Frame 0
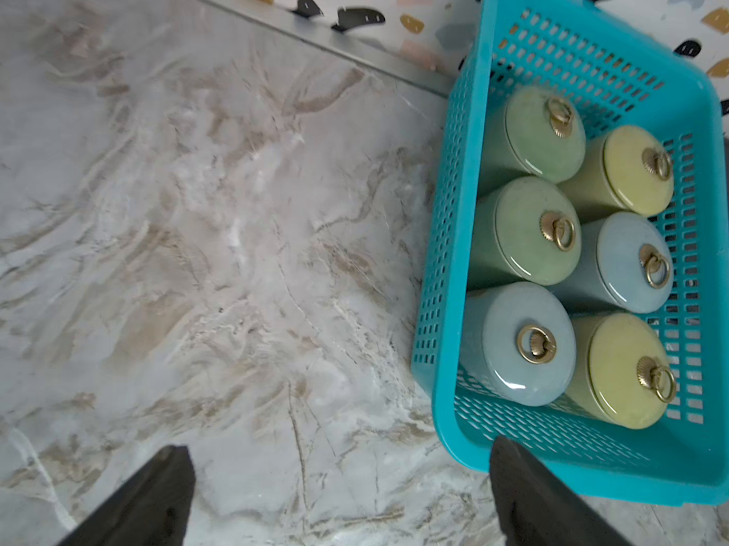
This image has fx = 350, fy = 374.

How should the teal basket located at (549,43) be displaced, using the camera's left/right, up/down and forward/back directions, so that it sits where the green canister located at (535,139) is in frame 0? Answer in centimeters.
left 3.5 / down 9.4 / back 4.1
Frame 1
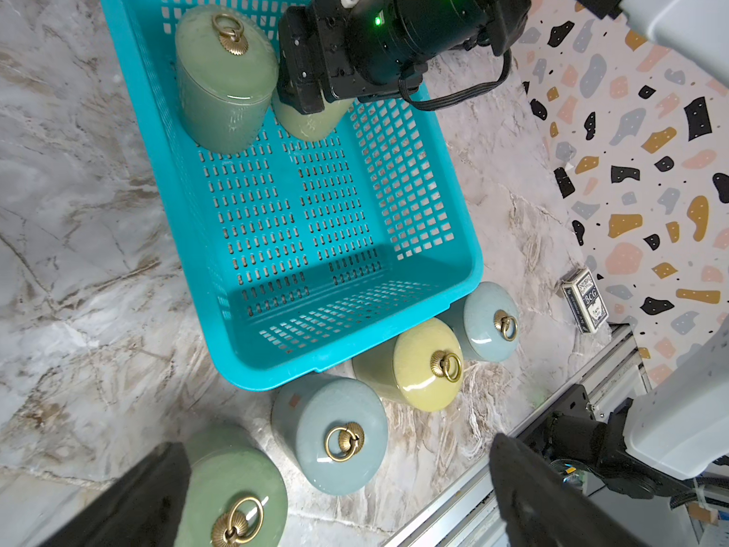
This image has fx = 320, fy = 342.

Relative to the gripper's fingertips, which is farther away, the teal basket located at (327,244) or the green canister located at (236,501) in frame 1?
teal basket
